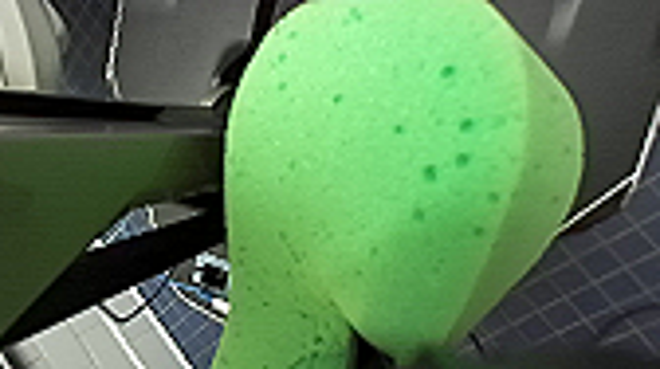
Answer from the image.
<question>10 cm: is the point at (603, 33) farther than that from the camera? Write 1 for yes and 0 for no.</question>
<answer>1</answer>
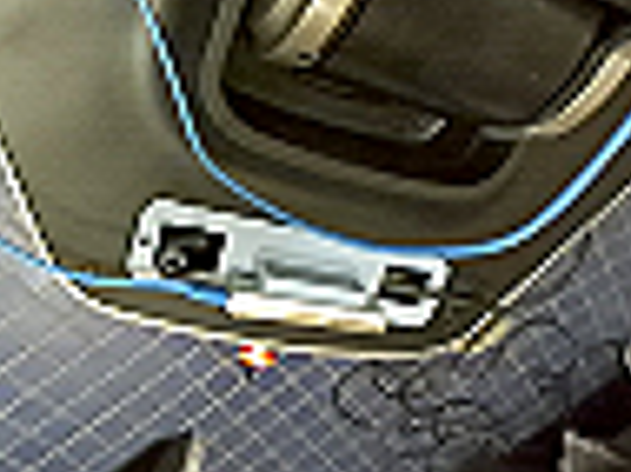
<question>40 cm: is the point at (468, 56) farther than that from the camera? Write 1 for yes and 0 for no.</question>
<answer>0</answer>
